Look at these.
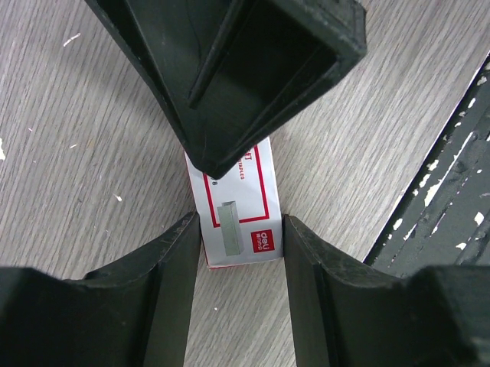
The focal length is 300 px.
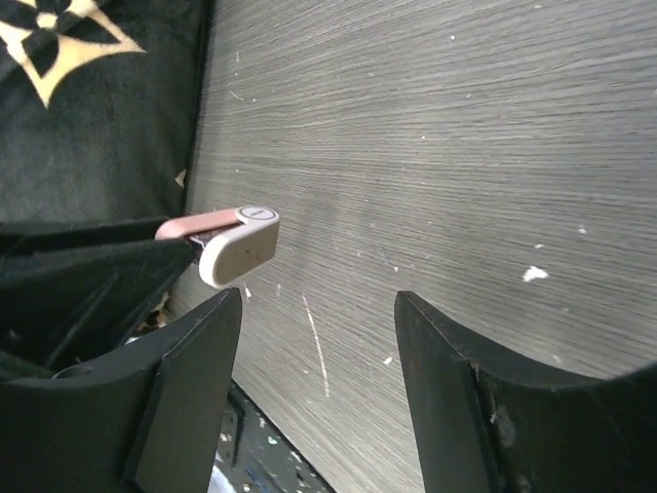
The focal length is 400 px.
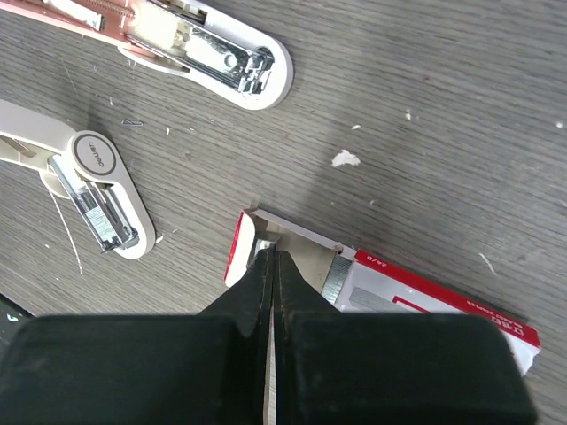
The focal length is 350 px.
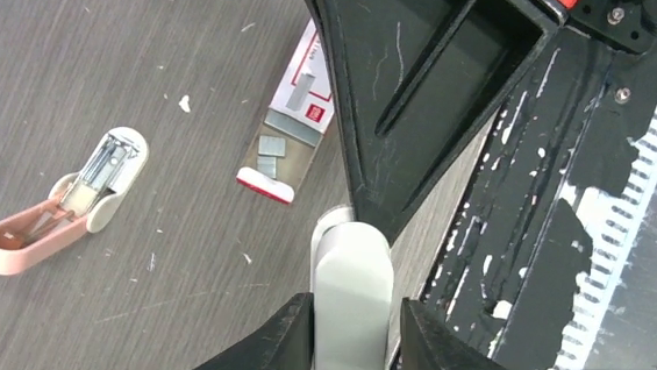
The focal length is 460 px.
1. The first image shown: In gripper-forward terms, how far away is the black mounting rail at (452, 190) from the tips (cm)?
1.1
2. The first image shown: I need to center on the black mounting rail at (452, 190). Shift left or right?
right
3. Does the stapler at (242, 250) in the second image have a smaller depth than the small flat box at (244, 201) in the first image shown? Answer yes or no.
No
